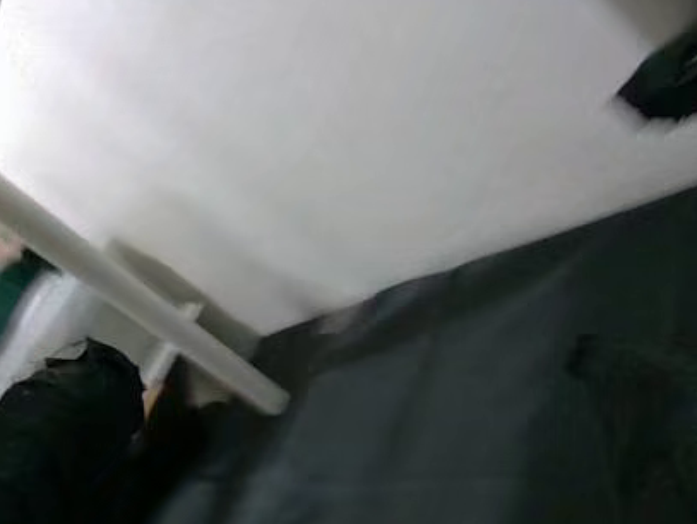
<question>The surface at [295, 315] — depth in cm?</question>
<answer>86.8</answer>
<question>If I'm looking through this camera, how far away is the surface at [694, 444] in cm?</question>
<answer>7.4</answer>
<question>How far does the surface at [649, 473] sit from the surface at [667, 519] in cm?</question>
<answer>0.6</answer>
<question>Next: depth of the surface at [266, 298] minus depth of the surface at [76, 396]. I need it in cm.</question>
<answer>78.8</answer>
<question>I'm checking: the surface at [649, 473] further than 20 cm from the camera?</question>
<answer>No.</answer>
<question>The surface at [120, 398]: more than 20 cm from the lens or not?</question>
<answer>No.</answer>
<question>Give the 3D distance separating the surface at [266, 298] and the surface at [120, 398]. I need it in cm.</question>
<answer>78.1</answer>
<question>Report the depth value at the surface at [667, 519]. I need it in cm.</question>
<answer>7.7</answer>
